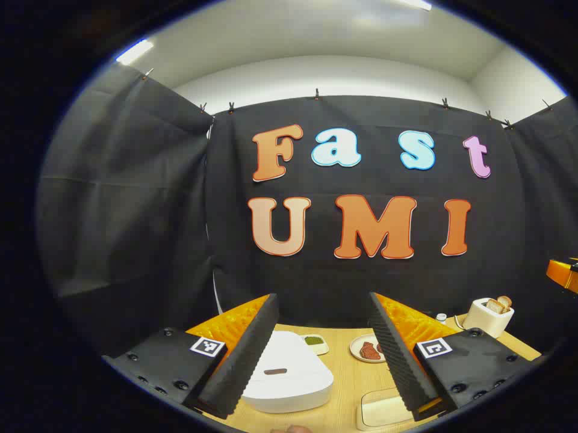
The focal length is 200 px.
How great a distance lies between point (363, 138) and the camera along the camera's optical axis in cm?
78.1

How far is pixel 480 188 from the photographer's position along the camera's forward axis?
585 millimetres

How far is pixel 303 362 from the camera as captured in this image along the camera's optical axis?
361 millimetres

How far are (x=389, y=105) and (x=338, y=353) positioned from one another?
1.307 metres

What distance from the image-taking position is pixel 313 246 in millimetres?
843

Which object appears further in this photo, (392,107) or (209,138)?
(209,138)

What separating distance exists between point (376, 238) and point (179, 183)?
0.979m

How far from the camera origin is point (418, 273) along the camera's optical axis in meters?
0.686

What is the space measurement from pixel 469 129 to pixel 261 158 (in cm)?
117.2

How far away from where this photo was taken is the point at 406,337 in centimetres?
6.7

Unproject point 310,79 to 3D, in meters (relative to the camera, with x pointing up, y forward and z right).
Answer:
(0.975, 0.913, 0.084)

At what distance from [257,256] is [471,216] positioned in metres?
1.094

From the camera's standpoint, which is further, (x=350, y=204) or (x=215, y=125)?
(x=215, y=125)

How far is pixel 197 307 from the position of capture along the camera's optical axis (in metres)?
0.844

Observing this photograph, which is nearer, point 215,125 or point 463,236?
point 463,236

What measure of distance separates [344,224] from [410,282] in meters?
0.444

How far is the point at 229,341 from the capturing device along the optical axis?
0.253 ft

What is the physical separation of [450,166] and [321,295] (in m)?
0.951

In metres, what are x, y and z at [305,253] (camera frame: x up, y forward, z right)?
(-0.191, 0.855, 0.072)

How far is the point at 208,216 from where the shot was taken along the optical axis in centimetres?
102.6

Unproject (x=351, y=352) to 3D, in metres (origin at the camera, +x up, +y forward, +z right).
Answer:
(-0.559, 0.502, 0.196)
